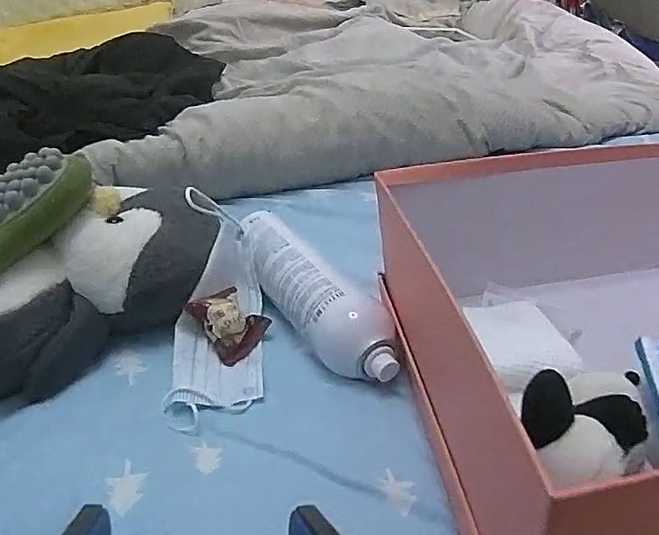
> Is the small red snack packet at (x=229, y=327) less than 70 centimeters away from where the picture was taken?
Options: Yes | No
Yes
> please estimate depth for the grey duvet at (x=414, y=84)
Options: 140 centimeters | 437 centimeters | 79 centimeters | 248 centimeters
79 centimeters
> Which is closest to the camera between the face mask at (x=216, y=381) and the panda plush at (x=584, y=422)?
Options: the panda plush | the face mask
the panda plush
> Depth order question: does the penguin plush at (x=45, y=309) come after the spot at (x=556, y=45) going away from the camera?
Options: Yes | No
No
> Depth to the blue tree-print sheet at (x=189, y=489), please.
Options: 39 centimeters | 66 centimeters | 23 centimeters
39 centimeters
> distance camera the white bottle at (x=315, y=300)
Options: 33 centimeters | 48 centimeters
48 centimeters
